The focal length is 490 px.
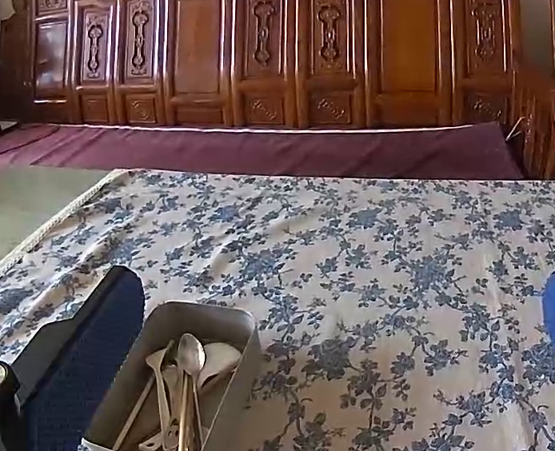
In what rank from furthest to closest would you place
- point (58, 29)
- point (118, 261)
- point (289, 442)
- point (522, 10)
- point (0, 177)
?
point (58, 29)
point (522, 10)
point (0, 177)
point (118, 261)
point (289, 442)

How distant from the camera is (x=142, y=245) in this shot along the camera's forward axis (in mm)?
767

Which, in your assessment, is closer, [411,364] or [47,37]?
[411,364]

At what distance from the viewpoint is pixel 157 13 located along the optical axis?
5.286 ft

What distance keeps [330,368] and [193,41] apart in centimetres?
137.8

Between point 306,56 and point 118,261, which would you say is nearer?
point 118,261

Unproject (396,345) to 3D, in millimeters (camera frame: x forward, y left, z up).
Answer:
(528, -127, -137)

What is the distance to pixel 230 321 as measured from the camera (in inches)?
21.18

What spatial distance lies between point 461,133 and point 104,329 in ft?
4.516

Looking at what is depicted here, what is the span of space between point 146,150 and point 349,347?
1.116 meters

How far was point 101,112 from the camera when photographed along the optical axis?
1788 mm

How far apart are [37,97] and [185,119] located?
2.480 feet

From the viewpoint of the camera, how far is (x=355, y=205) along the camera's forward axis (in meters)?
0.817

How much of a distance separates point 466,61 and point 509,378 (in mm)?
1150

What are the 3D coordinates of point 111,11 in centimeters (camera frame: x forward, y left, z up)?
(167.1, 65.4, 77.6)

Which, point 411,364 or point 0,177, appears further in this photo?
point 0,177

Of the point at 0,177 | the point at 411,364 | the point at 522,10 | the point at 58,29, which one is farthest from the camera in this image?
the point at 58,29

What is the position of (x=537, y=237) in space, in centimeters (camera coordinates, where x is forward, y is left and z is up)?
(66.3, -38.2, -2.9)

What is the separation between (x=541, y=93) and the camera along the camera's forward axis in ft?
3.082

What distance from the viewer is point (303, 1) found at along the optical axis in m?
1.444

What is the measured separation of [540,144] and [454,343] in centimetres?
68.0

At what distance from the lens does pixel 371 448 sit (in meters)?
0.414

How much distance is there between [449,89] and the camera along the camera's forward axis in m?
1.378
